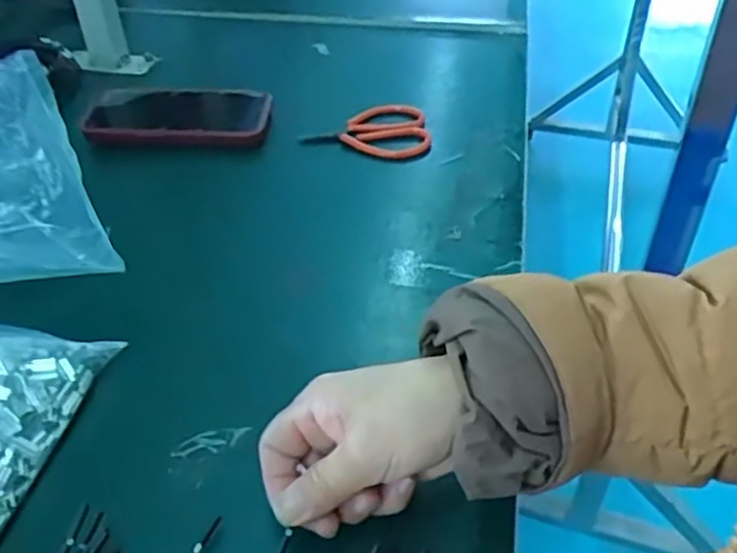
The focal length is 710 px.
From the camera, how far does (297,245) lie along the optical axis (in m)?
0.55

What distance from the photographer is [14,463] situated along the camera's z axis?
15.45 inches

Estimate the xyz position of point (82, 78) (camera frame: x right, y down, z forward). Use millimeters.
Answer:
(-299, -207, 744)

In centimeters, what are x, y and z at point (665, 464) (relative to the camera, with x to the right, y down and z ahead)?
(13.9, 8.8, 33.4)

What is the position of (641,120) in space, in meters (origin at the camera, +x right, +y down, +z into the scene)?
(0.674, -0.385, 1.764)

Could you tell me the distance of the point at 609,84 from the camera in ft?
5.90

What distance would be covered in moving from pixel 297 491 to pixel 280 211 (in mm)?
285

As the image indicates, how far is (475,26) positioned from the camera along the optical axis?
807 millimetres

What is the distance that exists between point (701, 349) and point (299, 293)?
0.907ft

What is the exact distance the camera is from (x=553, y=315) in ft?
1.05

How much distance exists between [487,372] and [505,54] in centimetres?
59.1

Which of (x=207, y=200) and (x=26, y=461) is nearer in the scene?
(x=26, y=461)

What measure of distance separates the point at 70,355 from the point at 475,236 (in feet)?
0.98

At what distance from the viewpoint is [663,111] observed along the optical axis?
1.77 meters

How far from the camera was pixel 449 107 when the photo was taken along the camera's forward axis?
720 mm

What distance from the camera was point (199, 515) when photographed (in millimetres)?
381

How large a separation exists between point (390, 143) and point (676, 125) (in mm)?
1415

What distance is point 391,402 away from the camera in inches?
12.95

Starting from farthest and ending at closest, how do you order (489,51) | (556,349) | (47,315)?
1. (489,51)
2. (47,315)
3. (556,349)

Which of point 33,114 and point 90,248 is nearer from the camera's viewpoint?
point 90,248

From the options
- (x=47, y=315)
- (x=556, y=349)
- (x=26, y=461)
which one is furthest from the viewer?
(x=47, y=315)

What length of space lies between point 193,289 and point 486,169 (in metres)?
0.27
